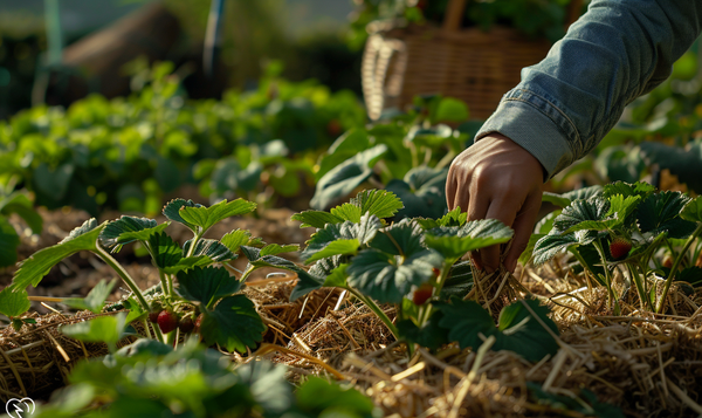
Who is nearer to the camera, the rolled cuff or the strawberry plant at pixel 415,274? the strawberry plant
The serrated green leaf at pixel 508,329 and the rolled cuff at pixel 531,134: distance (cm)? roughly 24.0 cm
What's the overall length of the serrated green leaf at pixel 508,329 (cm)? roughly 11.8 cm
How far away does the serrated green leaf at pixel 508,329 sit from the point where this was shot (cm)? roughly 79.2 cm
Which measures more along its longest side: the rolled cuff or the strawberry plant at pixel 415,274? the strawberry plant
